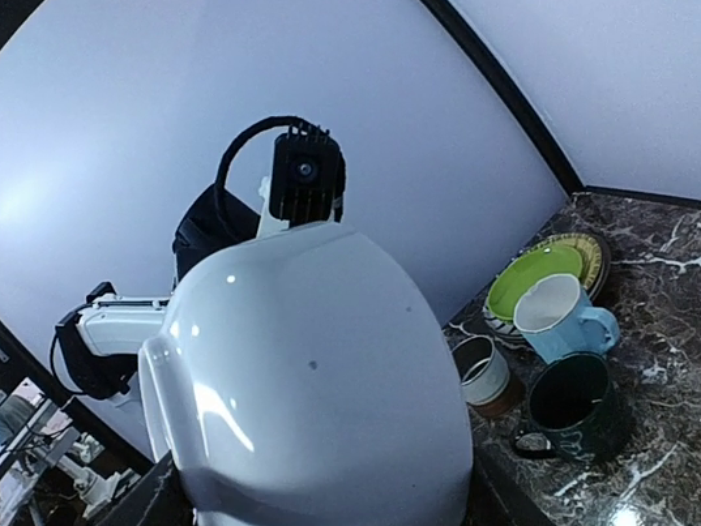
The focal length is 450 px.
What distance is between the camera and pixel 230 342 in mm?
84

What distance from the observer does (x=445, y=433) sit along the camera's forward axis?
0.265 feet

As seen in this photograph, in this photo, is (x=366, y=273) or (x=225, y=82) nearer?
(x=366, y=273)

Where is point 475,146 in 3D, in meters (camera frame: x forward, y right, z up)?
(0.771, 0.228, 0.208)

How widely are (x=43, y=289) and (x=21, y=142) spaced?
26.8 centimetres

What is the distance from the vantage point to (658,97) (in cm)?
45.3

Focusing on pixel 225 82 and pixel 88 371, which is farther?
pixel 225 82

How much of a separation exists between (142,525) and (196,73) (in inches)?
28.55

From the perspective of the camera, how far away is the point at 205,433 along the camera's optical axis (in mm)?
79

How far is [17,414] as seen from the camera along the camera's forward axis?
742 mm

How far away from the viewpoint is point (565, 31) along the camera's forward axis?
513mm

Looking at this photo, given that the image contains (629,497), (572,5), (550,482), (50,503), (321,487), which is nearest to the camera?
(321,487)

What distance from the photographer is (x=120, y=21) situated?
61.1 centimetres

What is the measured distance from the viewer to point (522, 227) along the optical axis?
82.0cm

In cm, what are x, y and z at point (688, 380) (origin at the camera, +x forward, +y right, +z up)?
(34.9, 33.8, -11.9)

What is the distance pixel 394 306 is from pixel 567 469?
421 millimetres

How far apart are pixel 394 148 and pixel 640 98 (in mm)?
408

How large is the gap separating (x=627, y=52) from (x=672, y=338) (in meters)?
0.345

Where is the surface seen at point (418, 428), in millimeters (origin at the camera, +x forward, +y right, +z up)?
(79, 13, -31)

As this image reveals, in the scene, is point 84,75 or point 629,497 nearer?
point 629,497

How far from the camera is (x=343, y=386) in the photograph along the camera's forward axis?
78 millimetres

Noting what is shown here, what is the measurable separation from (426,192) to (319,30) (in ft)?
1.100

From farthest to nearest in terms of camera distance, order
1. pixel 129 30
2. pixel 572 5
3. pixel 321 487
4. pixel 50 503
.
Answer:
pixel 50 503, pixel 129 30, pixel 572 5, pixel 321 487
